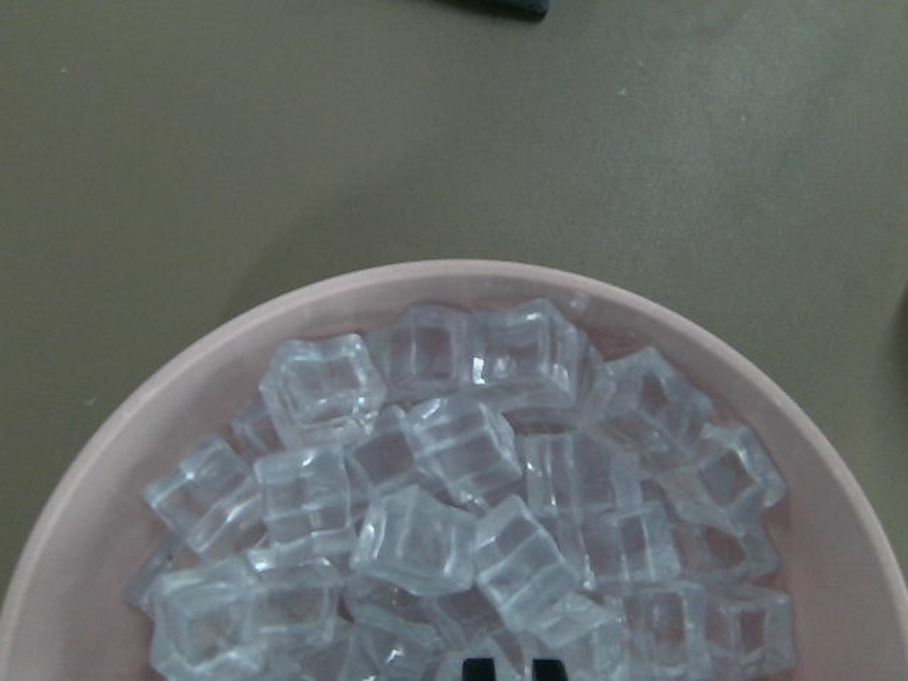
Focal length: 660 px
Do you know how wide the ice cube @ (x=420, y=351) is? Answer: 2.5 centimetres
Depth of the pink bowl @ (x=67, y=627) from the viewer? Answer: 16.0 centimetres
